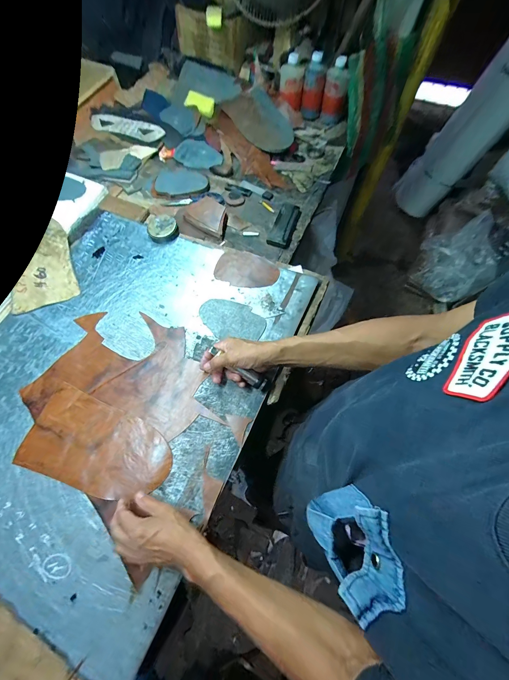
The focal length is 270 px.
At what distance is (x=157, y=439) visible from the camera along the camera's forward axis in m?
0.49

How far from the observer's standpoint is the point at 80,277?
0.66 metres

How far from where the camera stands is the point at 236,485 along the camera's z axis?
3.889ft

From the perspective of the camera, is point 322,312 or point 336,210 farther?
point 322,312

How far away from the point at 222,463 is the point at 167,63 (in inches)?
55.83

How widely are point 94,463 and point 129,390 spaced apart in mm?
140

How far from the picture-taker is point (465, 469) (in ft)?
0.57

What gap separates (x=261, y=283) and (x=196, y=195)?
0.40 metres

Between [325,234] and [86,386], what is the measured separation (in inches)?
45.80

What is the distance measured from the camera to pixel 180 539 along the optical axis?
360mm

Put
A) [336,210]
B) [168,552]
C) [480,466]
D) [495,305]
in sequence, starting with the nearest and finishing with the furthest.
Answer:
[480,466]
[168,552]
[336,210]
[495,305]

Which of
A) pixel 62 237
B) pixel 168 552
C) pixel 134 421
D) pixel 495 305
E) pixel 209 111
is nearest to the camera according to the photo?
pixel 168 552

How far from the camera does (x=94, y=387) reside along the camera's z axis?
0.53 meters

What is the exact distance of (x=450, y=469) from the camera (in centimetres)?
18.4

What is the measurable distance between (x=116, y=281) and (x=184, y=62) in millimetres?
961

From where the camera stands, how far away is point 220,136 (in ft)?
3.02

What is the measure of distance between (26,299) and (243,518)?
1195 millimetres

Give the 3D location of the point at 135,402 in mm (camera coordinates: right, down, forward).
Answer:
(-235, 124, 519)

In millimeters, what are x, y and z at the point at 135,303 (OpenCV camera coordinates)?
(-279, -83, 627)

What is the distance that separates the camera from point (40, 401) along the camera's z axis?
1.717 ft

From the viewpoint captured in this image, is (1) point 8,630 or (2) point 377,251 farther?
(2) point 377,251

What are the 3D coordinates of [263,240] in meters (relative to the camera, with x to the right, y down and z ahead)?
(0.021, -0.257, 0.730)

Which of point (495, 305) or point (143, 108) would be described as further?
point (495, 305)
